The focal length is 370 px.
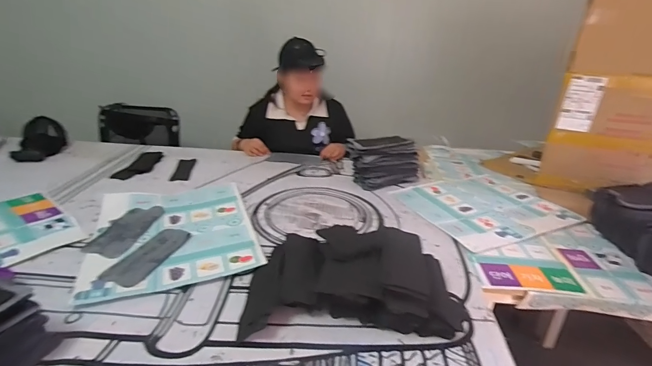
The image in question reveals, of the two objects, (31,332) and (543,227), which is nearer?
(31,332)

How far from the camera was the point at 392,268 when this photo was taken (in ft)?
2.309

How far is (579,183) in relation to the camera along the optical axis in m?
1.355

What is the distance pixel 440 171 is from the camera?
4.957 feet

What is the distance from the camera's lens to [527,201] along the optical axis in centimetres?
125.2

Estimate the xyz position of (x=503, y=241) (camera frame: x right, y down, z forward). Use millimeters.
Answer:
(490, 161, 1013)

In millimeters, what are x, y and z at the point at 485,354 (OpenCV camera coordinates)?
(290, 313, 670)

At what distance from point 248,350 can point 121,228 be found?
22.45 inches

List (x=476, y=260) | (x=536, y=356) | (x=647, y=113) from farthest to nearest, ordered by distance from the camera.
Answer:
(x=536, y=356) > (x=647, y=113) > (x=476, y=260)

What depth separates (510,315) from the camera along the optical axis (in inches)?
73.55

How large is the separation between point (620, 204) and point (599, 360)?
3.007 ft

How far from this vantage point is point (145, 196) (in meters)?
1.157

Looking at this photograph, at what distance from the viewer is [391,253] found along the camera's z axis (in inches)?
29.38

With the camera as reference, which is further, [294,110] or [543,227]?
[294,110]

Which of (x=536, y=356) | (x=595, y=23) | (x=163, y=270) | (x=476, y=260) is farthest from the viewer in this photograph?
(x=536, y=356)

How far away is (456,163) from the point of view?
5.474ft

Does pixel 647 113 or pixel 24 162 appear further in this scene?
pixel 24 162

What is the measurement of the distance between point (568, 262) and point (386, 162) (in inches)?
23.73

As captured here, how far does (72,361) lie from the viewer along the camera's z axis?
0.646 m

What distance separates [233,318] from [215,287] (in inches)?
4.23

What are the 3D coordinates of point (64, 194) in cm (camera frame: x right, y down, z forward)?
(-87.3, 3.8, 123.0)

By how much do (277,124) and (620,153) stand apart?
137.5 centimetres

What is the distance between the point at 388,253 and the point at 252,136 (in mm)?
1149
